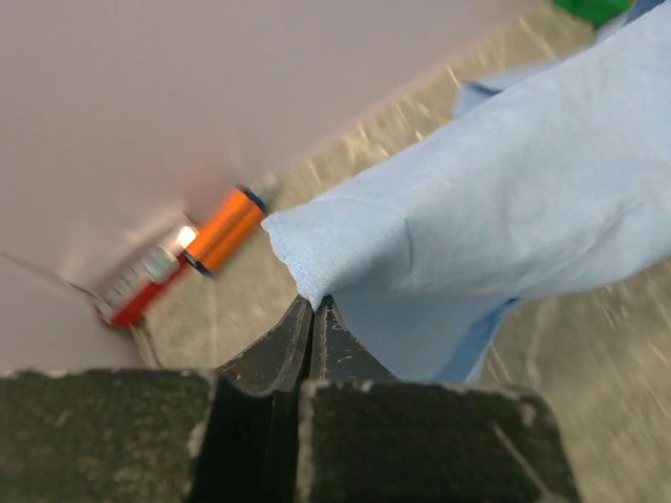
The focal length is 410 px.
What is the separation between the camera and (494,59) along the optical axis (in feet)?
2.18

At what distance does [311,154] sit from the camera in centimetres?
67.1

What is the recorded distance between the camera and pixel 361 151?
0.65 m

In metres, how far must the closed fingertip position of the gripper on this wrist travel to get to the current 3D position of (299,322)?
0.04

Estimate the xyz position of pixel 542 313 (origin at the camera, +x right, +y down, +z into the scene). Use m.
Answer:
(0.239, 0.068, 0.467)

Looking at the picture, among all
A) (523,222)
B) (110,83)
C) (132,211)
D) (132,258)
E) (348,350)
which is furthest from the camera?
(132,258)

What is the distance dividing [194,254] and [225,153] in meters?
0.15

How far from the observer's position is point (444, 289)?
0.589 feet

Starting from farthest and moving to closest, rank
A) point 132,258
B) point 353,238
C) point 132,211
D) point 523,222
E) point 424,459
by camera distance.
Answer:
1. point 132,258
2. point 132,211
3. point 523,222
4. point 353,238
5. point 424,459

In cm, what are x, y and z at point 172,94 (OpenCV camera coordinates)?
(-19.3, -19.1, 48.7)

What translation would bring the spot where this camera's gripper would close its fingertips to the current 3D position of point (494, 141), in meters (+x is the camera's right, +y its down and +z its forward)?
(0.078, -0.068, 0.034)

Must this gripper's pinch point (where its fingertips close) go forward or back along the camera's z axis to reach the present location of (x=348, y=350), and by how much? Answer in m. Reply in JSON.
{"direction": "back", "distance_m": 0.058}

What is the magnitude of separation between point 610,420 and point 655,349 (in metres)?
0.09

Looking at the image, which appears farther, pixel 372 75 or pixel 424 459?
pixel 372 75

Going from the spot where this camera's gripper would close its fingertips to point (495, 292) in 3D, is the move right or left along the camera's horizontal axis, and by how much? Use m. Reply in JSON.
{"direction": "right", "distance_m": 0.082}

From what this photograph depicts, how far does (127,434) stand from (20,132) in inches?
20.68

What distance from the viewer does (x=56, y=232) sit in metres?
0.53

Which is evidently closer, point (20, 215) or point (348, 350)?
point (348, 350)

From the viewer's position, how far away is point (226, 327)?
0.57m

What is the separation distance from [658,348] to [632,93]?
345 millimetres

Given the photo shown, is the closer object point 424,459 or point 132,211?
point 424,459

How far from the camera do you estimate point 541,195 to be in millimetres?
186

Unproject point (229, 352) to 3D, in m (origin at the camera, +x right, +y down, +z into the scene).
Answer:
(-0.142, 0.133, 0.554)

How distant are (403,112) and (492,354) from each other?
0.40 m

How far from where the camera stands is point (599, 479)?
39.0 centimetres

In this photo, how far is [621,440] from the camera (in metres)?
0.40

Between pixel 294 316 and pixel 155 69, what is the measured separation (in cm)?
45.0
